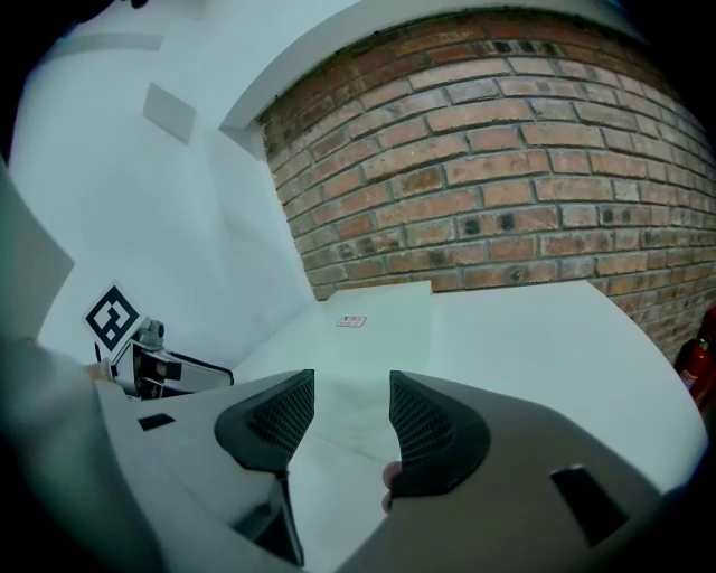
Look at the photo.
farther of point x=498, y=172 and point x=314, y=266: Point x=314, y=266.
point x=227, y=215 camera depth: 37.4 cm.
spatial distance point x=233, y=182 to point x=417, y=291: 56.4 cm.
